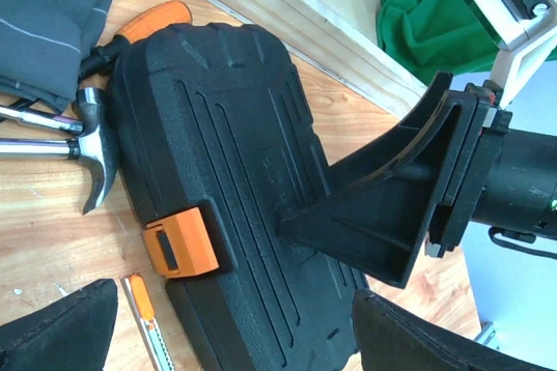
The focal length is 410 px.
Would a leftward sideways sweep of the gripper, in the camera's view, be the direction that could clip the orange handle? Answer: yes
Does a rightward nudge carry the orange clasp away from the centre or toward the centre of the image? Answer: toward the centre
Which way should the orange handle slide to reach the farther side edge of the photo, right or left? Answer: right
